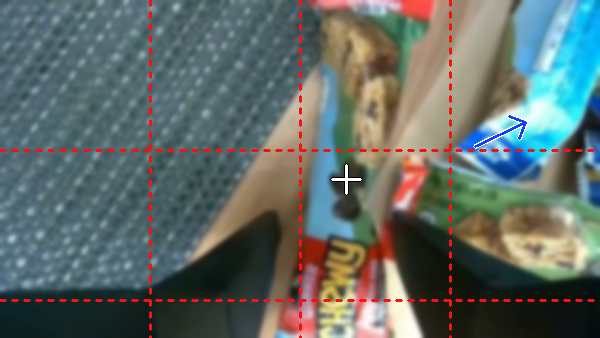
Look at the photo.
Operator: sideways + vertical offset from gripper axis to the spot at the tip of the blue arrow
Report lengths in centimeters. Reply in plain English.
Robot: Translate 7 cm right and 3 cm up.
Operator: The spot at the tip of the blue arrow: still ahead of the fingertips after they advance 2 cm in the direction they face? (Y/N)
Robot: N
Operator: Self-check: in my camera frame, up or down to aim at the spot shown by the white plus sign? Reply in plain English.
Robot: Go up.
